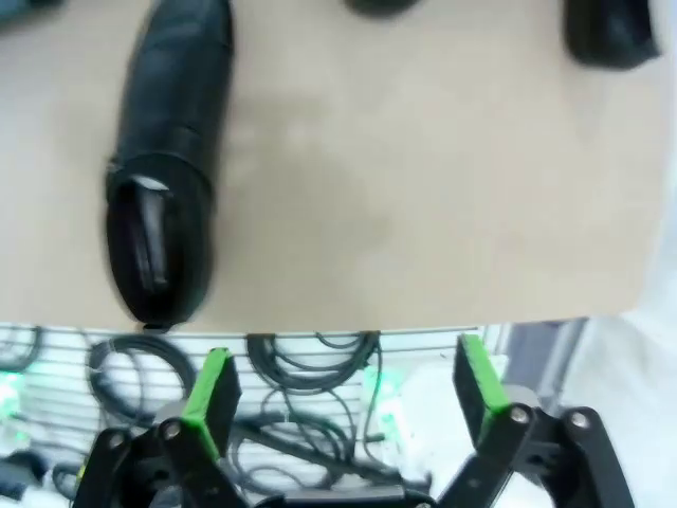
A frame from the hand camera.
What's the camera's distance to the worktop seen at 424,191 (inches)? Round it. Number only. 13
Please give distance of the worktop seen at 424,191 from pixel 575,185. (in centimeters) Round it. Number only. 17
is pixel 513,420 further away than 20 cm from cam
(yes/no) no
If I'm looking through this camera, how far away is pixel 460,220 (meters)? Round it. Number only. 0.33
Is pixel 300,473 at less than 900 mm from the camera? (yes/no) yes
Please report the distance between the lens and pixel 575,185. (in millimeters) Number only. 338
